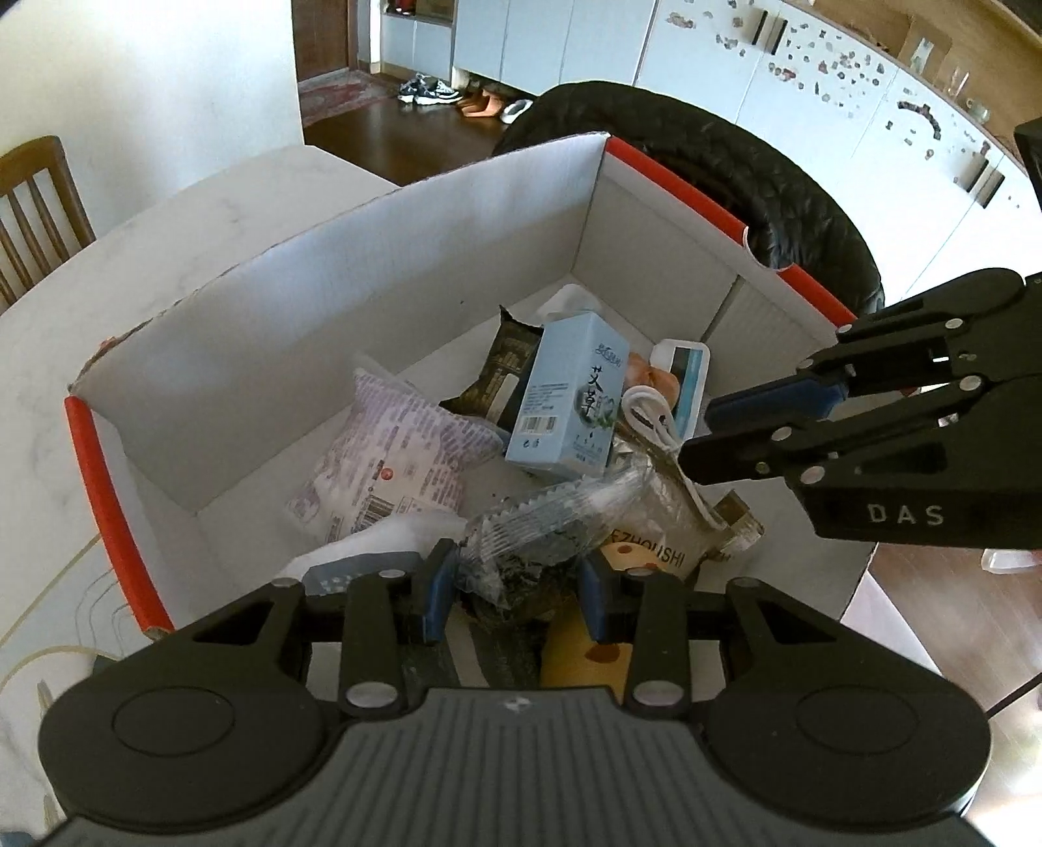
To grasp the light blue carton, what opening width is needed? Tell me briefly.
The light blue carton is roughly 4.0 cm across.
